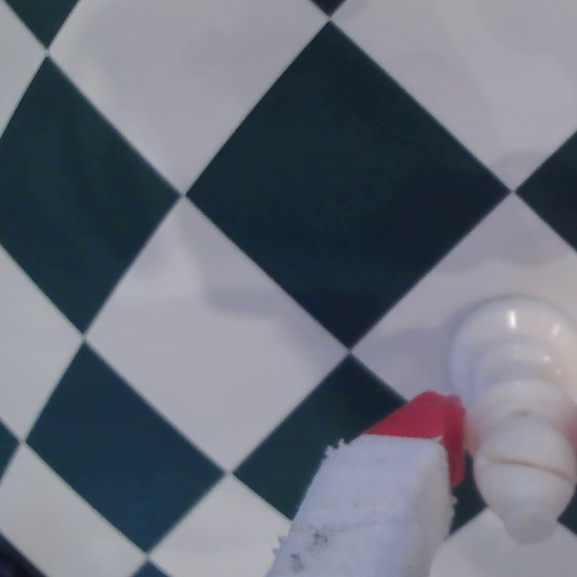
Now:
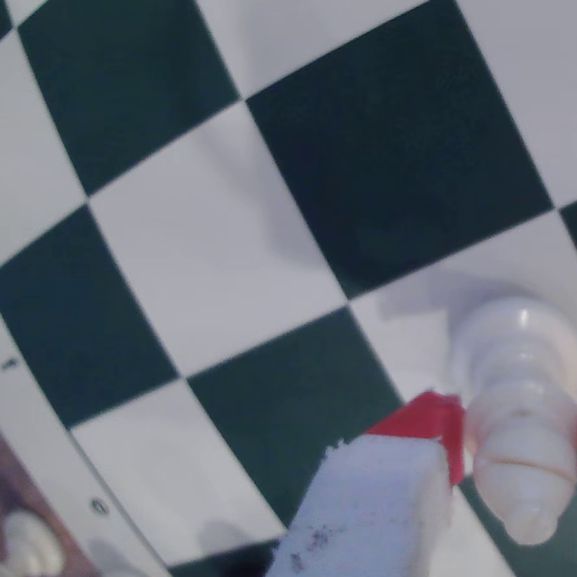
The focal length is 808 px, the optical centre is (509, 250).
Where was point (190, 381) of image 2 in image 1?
out of view
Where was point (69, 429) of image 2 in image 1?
out of view
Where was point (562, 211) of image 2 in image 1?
out of view
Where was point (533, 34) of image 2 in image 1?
out of view
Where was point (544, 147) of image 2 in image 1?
out of view
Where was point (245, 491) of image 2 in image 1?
out of view
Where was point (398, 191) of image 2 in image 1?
out of view
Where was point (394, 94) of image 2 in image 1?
out of view
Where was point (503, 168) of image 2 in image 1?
out of view
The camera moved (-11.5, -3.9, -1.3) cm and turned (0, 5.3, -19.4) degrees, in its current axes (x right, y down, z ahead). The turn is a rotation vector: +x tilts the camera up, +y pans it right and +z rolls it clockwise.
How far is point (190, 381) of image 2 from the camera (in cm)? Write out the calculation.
In image 1: out of view, so can't triangulate
Depth ~ 13.6 cm
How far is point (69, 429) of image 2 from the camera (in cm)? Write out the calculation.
In image 1: out of view, so can't triangulate
Depth ~ 14.1 cm
